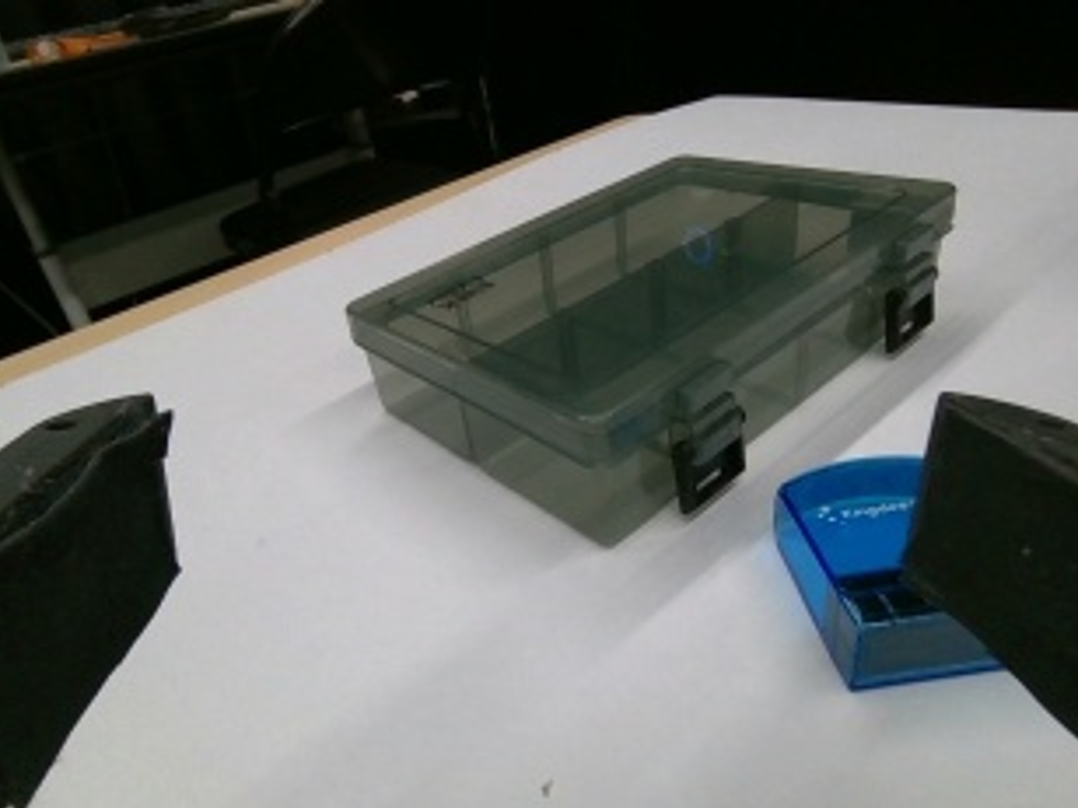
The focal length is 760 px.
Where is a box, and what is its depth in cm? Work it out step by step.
Position in the image: (656, 313)
Opposite edges: (438, 440), (954, 214)
Apparent span = √((954 - 438)² + (440 - 214)²) = 563 px
Real span ≈ 21.1 cm
Depth = focal length · real span / apparent span = 760 · 21.1 / 563 = 28.5 cm
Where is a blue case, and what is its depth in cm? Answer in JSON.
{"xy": [862, 578], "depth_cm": 17.3}
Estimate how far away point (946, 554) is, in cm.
8.5
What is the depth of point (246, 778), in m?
0.178
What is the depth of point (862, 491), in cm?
20.9
